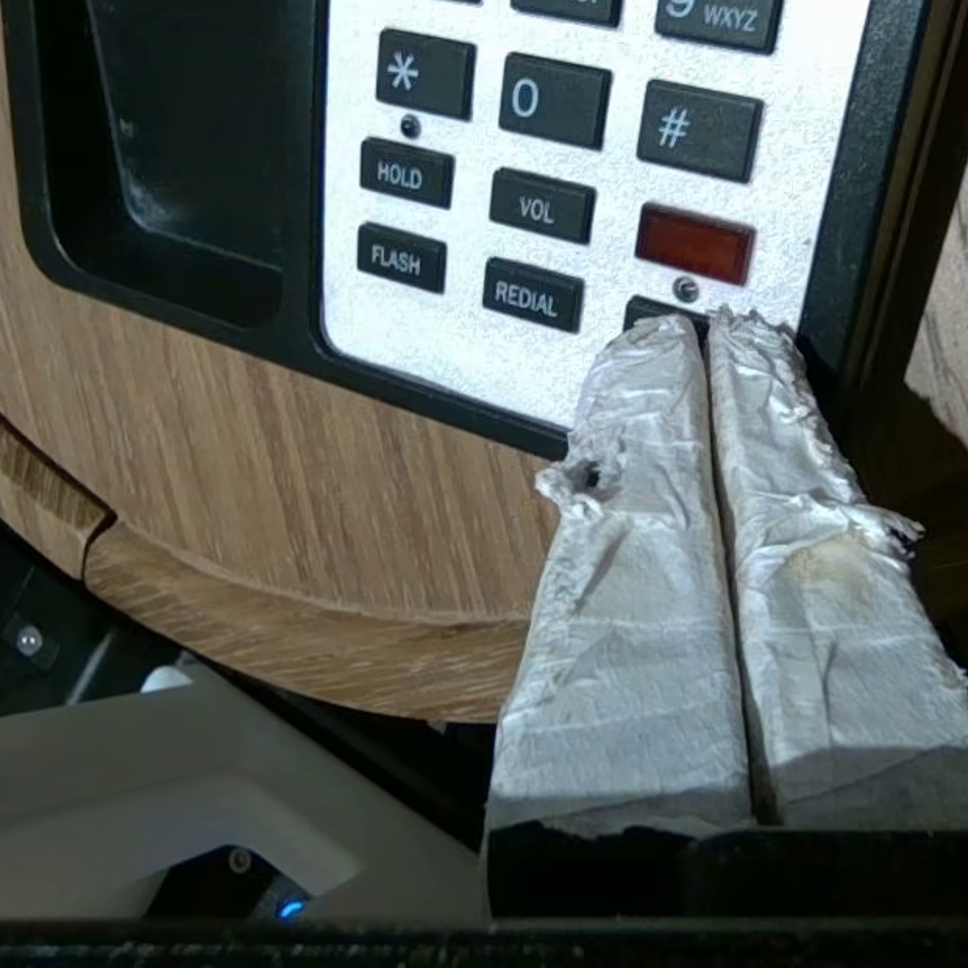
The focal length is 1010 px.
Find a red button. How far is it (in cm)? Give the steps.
Pixel: (695, 244)
Endpoints: (640, 230), (750, 258)
Size in pixels = sqrt((750 - 640)^2 + (258 - 230)^2) = 114 px
Real size ≈ 1.5 cm
Depth = focal length * real size / size in pixels = 1010 * 1.5 / 114 = 13.3 cm
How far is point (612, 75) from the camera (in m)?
0.128
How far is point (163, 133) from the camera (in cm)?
17.7
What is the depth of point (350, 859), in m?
0.329
